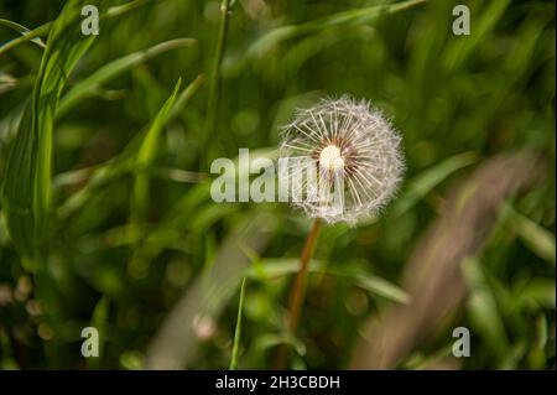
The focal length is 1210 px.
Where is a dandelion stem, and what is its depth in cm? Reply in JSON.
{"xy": [298, 290], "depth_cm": 40.5}
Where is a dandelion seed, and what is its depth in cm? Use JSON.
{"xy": [345, 159], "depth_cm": 39.1}
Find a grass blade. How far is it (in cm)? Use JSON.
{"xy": [149, 156], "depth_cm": 43.1}
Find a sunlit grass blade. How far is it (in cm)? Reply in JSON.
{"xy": [120, 160], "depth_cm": 44.0}
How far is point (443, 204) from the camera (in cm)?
47.7
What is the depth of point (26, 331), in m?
0.450
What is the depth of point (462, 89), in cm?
50.1
